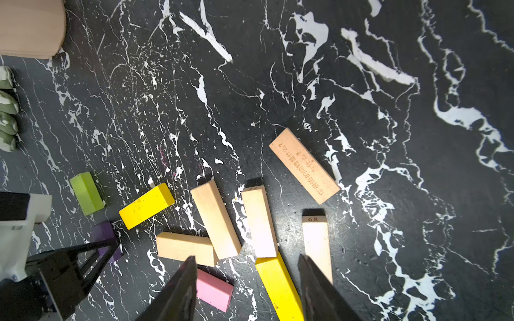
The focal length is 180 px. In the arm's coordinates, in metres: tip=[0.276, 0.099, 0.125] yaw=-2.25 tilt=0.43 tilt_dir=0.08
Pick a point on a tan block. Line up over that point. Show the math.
Tan block: at (254, 194)
Where the gripper would land: (281, 194)
Gap right in the picture ≈ -0.027 m
Gap up in the picture ≈ 0.002 m
Picture right, in the arm's axes = (cos(yaw), sin(yaw)) = (cos(-2.25), sin(-2.25)) = (-0.628, -0.778)
Picture up, in the arm's axes = (-sin(yaw), cos(yaw)) = (0.778, -0.628)
Move = gap right × picture right + gap up × picture up = -0.027 × (-0.628, -0.778) + 0.002 × (0.778, -0.628) = (0.019, 0.020) m
New position = tip + move = (0.276, 0.099) + (0.019, 0.020) = (0.295, 0.119) m
Length of the move = √(0.019² + 0.020²) = 0.028 m
Lined up before the move (within 0.02 m)? 0.028 ≥ 0.02, so no
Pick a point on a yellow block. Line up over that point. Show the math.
Yellow block: at (158, 198)
Where the gripper would land: (281, 194)
Gap right in the picture ≈ -0.161 m
Gap up in the picture ≈ -0.017 m
Picture right, in the arm's axes = (cos(yaw), sin(yaw)) = (cos(-2.25), sin(-2.25)) = (-0.628, -0.778)
Picture up, in the arm's axes = (-sin(yaw), cos(yaw)) = (0.778, -0.628)
Move = gap right × picture right + gap up × picture up = -0.161 × (-0.628, -0.778) + (-0.017) × (0.778, -0.628) = (0.088, 0.136) m
New position = tip + move = (0.276, 0.099) + (0.088, 0.136) = (0.364, 0.235) m
Length of the move = √(0.088² + 0.136²) = 0.162 m
Lined up before the move (within 0.02 m)? 0.162 ≥ 0.02, so no
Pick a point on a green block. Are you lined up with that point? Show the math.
Green block: at (83, 184)
Where the gripper would land: (281, 194)
Gap right in the picture ≈ -0.303 m
Gap up in the picture ≈ -0.010 m (as if seen from straight overhead; perspective puts the point's pixel above the landing spot)
Picture right, in the arm's axes = (cos(yaw), sin(yaw)) = (cos(-2.25), sin(-2.25)) = (-0.628, -0.778)
Picture up, in the arm's axes = (-sin(yaw), cos(yaw)) = (0.778, -0.628)
Move = gap right × picture right + gap up × picture up = -0.303 × (-0.628, -0.778) + (-0.010) × (0.778, -0.628) = (0.183, 0.242) m
New position = tip + move = (0.276, 0.099) + (0.183, 0.242) = (0.459, 0.341) m
Length of the move = √(0.183² + 0.242²) = 0.303 m
Lined up (within 0.02 m)? 0.303 ≥ 0.02, so no
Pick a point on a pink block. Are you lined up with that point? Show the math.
Pink block: at (215, 290)
Where the gripper would land: (281, 194)
Gap right in the picture ≈ -0.081 m
Gap up in the picture ≈ -0.126 m
Picture right, in the arm's axes = (cos(yaw), sin(yaw)) = (cos(-2.25), sin(-2.25)) = (-0.628, -0.778)
Picture up, in the arm's axes = (-sin(yaw), cos(yaw)) = (0.778, -0.628)
Move = gap right × picture right + gap up × picture up = -0.081 × (-0.628, -0.778) + (-0.126) × (0.778, -0.628) = (-0.047, 0.142) m
New position = tip + move = (0.276, 0.099) + (-0.047, 0.142) = (0.229, 0.241) m
Length of the move = √((-0.047)² + 0.142²) = 0.150 m
Lined up (within 0.02 m)? 0.150 ≥ 0.02, so no
